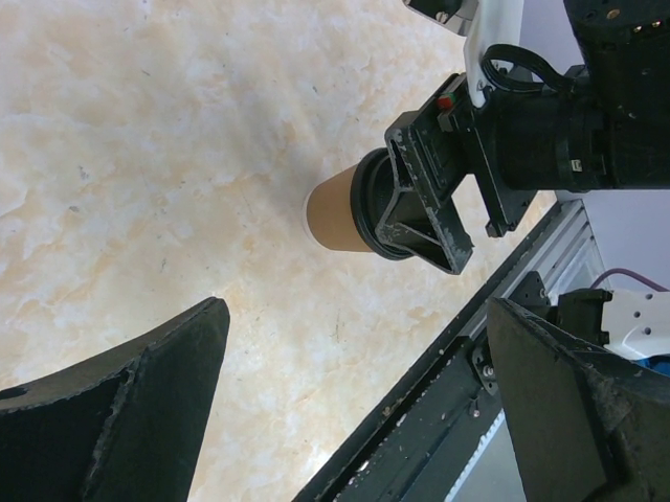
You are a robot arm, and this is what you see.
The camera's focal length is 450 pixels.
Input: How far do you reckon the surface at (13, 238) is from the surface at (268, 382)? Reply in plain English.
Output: roughly 21.2 centimeters
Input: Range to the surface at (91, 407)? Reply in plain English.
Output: It's about 7.6 centimeters away.
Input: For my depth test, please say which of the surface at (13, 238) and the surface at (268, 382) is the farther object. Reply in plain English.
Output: the surface at (268, 382)
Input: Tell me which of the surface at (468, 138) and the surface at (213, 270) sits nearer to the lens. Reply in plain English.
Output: The surface at (468, 138) is in front.
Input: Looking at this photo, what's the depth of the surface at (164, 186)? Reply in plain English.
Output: Close to 34.9 centimeters.
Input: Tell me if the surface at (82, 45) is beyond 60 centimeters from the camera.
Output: no
